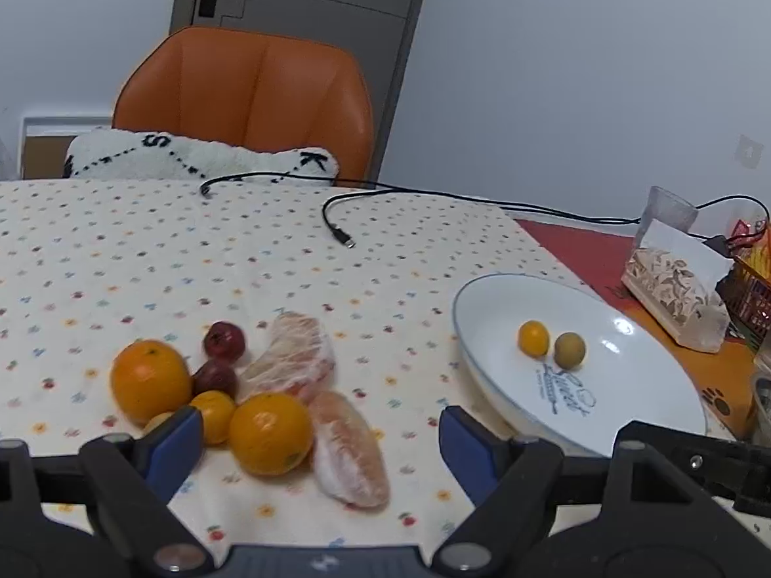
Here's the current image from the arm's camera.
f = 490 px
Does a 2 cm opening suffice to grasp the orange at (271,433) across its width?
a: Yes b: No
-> b
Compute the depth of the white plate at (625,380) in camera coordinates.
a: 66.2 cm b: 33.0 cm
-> b
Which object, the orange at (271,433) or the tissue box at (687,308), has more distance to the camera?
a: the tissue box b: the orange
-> a
